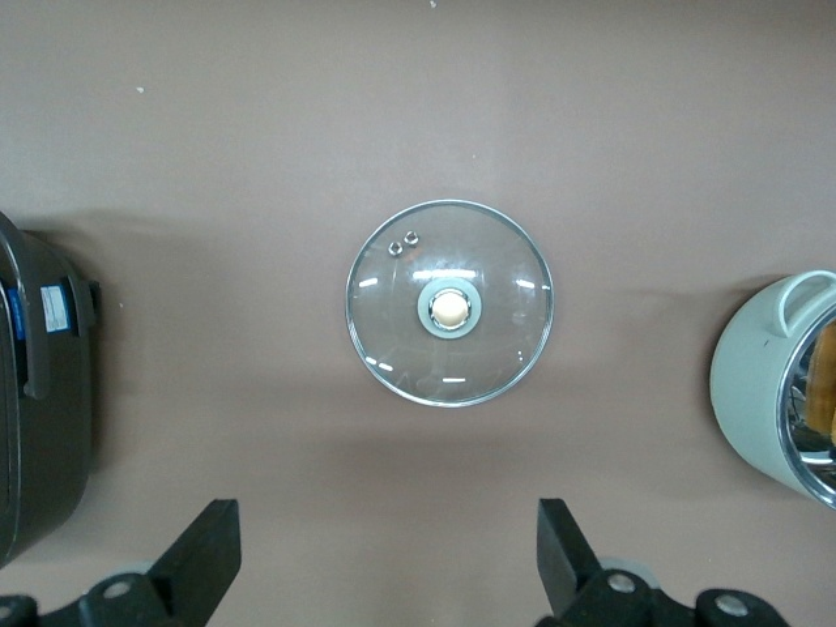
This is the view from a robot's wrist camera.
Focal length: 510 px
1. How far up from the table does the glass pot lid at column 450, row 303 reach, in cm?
2.0 centimetres.
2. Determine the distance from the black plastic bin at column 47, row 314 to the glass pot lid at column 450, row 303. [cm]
40.4 centimetres.
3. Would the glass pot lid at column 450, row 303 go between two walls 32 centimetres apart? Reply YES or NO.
YES.
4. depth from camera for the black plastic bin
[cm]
48.6 centimetres.
